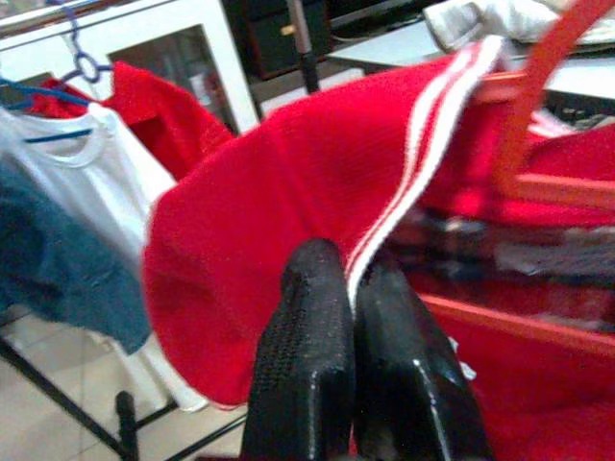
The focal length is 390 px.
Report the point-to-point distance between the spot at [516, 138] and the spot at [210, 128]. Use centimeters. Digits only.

50.6

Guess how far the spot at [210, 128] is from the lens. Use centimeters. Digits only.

54.0

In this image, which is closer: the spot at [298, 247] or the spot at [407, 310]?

spot at [407, 310]

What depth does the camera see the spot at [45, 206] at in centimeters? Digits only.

49.4

